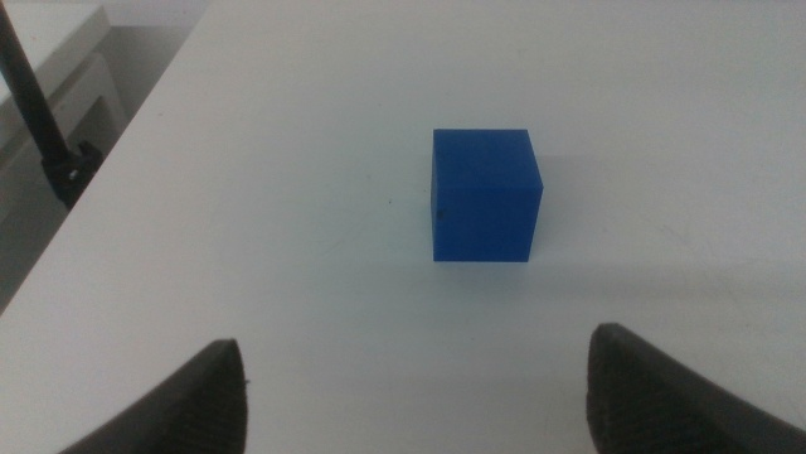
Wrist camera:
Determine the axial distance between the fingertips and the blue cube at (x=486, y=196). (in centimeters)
The blue cube at (x=486, y=196): 14.4 centimeters.
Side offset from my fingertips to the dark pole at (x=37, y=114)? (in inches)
About 10.8 inches to the left, I think.
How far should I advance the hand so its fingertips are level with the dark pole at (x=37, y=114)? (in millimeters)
330 millimeters from the fingertips.
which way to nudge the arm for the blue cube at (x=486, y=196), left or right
Right, that's it.
